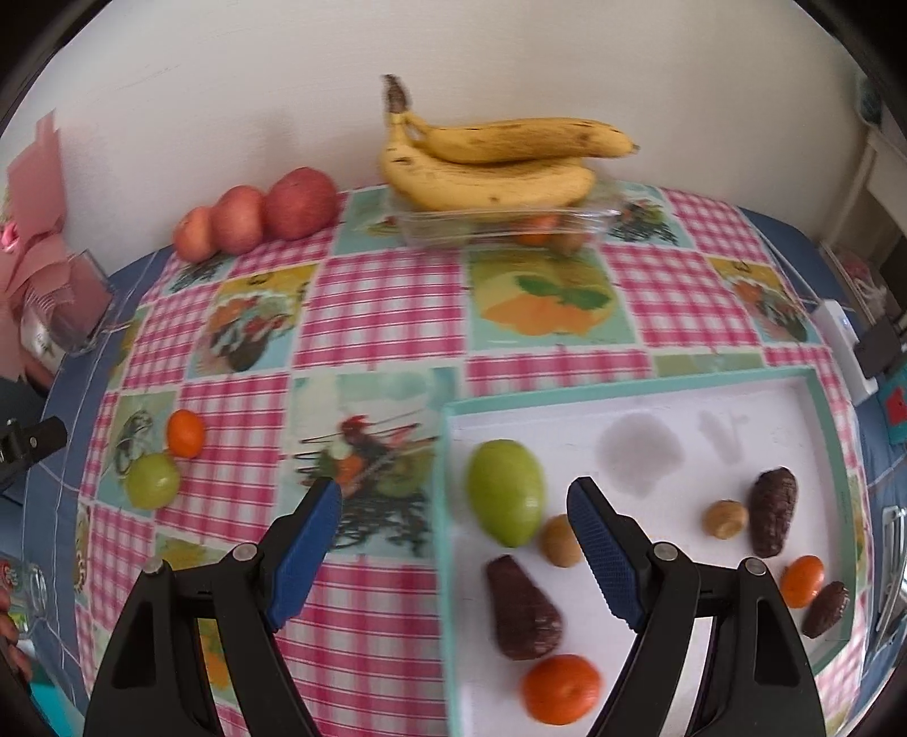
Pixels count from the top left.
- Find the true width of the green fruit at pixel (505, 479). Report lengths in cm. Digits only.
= 3.6
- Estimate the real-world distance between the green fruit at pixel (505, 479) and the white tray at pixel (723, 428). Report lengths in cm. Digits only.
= 15.7
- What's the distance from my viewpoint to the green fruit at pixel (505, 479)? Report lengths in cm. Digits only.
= 15.1
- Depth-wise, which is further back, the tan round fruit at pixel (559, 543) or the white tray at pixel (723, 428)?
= white tray
